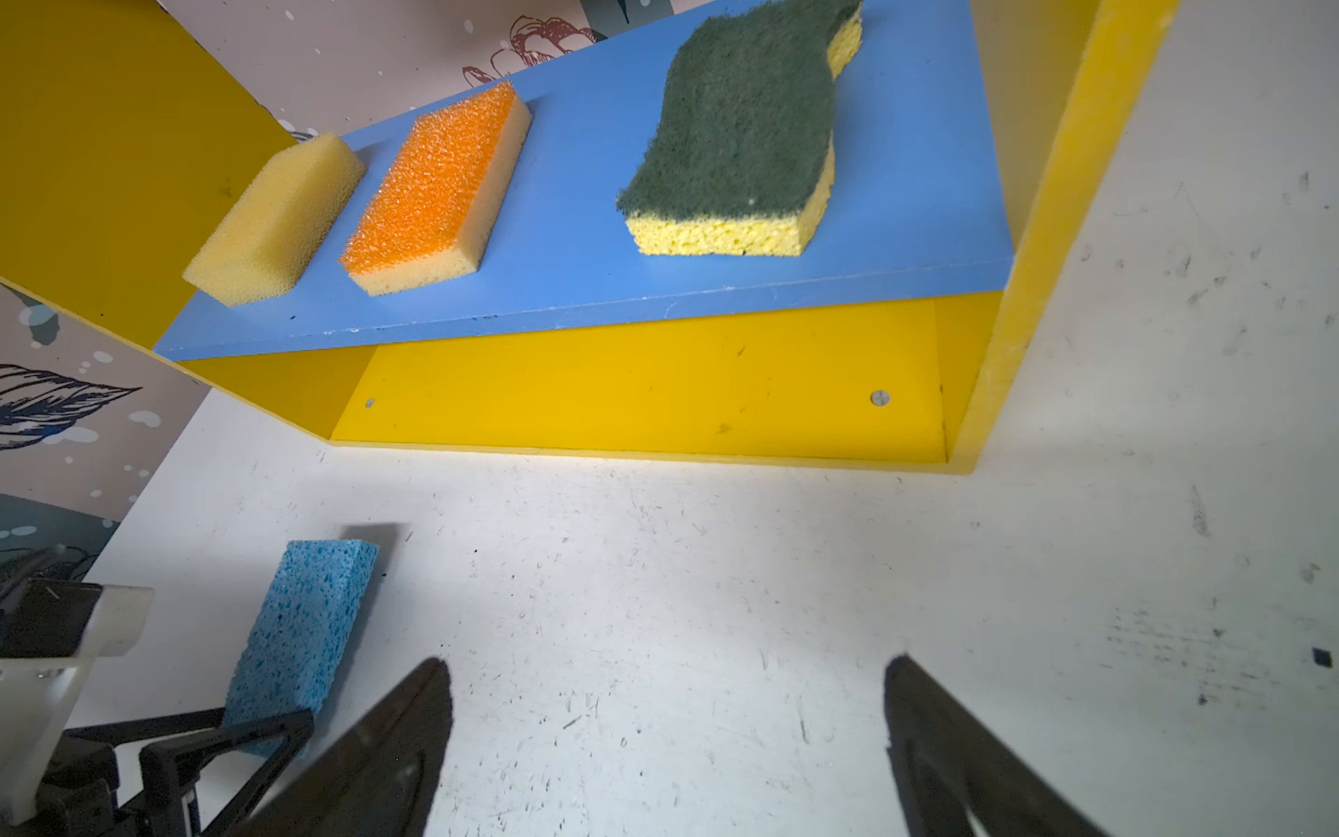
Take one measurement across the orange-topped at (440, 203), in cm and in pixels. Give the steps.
True size ≈ 12.5 cm
Opposite edges: (391, 292), (508, 84)
Size in pixels = √((508 - 391)² + (292 - 84)²) = 239 px
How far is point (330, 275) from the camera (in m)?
0.279
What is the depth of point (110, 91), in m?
0.303
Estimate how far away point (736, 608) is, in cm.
25.2
